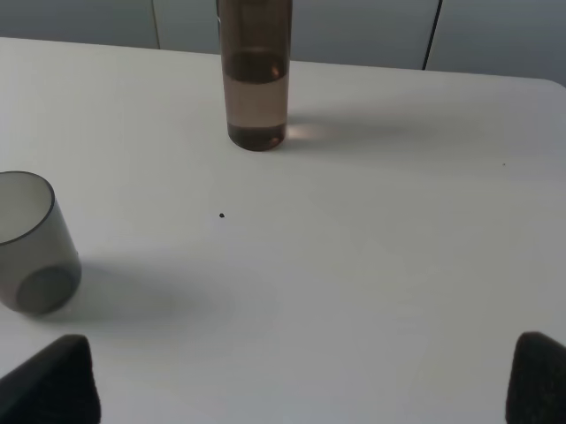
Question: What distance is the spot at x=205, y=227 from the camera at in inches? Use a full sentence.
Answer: The image puts the spot at x=205, y=227 at a depth of 18.4in.

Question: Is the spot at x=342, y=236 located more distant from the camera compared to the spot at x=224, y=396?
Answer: Yes

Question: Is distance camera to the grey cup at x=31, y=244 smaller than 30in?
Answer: Yes

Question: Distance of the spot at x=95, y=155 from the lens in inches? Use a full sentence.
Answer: The z-distance from the camera to the spot at x=95, y=155 is 21.1in.

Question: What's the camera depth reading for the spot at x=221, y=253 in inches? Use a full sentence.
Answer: From the lens, the spot at x=221, y=253 is about 17.5in away.

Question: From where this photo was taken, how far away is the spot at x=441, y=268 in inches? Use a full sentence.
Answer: From where the picture was taken, the spot at x=441, y=268 is about 17.5in away.

